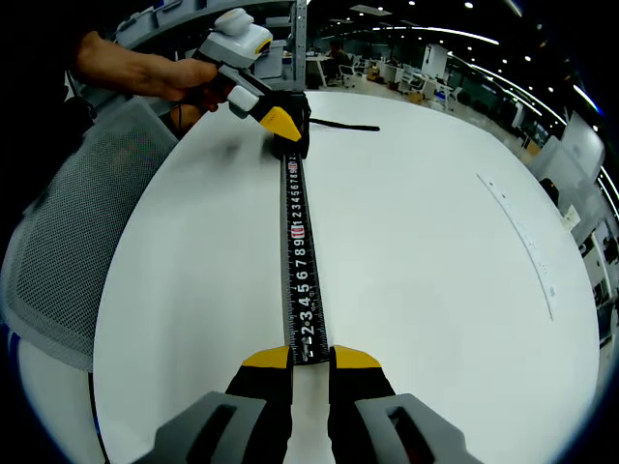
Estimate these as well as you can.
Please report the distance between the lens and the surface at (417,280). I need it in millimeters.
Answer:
164 millimeters.
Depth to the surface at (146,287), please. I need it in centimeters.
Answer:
14.6 centimeters.
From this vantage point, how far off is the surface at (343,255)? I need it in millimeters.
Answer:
175 millimeters.
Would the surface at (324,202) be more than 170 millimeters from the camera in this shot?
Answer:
Yes.
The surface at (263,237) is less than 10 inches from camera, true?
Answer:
Yes.
